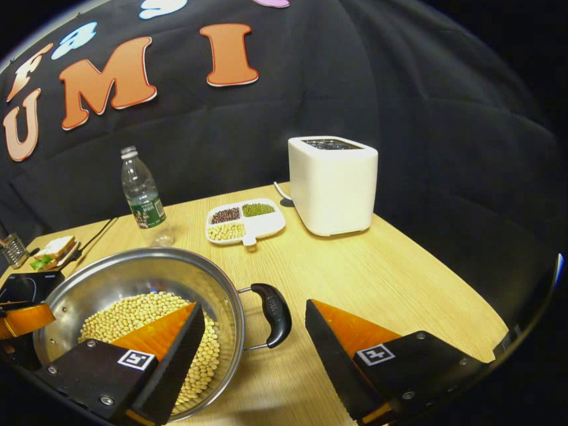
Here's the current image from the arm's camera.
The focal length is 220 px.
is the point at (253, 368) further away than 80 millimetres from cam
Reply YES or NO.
YES.
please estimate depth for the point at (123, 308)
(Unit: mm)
About 190 millimetres.
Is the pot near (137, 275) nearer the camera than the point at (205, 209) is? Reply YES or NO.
YES.
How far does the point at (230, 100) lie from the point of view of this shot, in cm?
About 53.6 centimetres.
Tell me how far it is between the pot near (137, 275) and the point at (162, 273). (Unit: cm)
About 4.3 centimetres.
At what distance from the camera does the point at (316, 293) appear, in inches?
About 9.5 inches.
